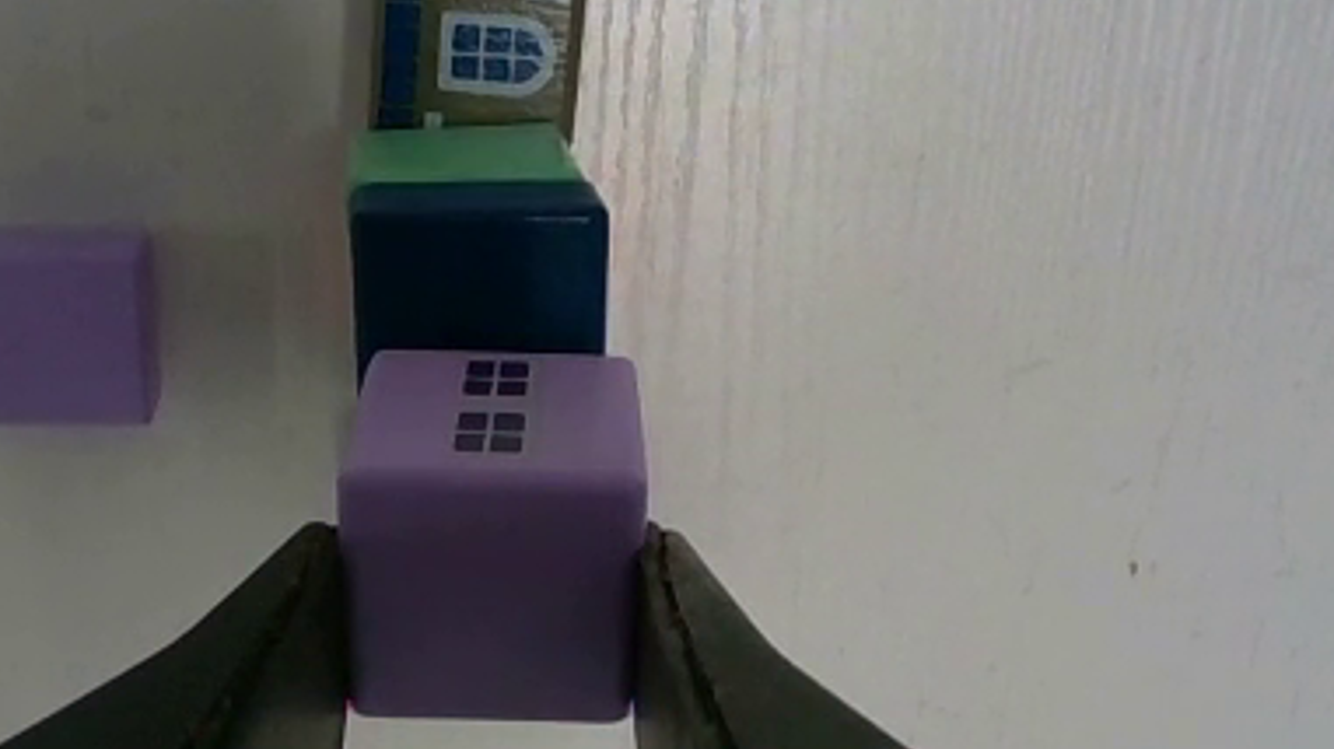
> If each half of the frame held a separate inventory, which half's inventory, left or right, would be missing the loose purple cube near (54, 323)?
Right
> If a spotlight sweeping sideways lit the loose purple cube near (54, 323) first and then the dark blue cube near (474, 278), which way was it moving, right or left?
Right
